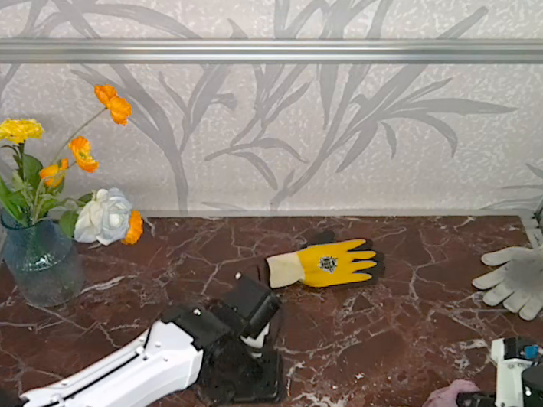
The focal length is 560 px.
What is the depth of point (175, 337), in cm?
58.5
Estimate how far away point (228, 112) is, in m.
1.085
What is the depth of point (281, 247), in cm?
117.7
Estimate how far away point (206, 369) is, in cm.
61.1
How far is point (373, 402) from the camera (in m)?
0.955
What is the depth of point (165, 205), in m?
1.255
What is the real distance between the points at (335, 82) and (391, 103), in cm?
12.2
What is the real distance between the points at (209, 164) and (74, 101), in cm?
28.8
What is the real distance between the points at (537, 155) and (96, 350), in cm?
96.2
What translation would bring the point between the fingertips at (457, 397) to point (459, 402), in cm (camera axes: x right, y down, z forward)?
-0.3, 0.4, -1.4
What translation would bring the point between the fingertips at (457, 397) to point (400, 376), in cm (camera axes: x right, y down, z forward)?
-3.2, 0.8, 18.6
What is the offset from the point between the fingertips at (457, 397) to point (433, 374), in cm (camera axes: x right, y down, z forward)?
2.5, 0.4, 18.8
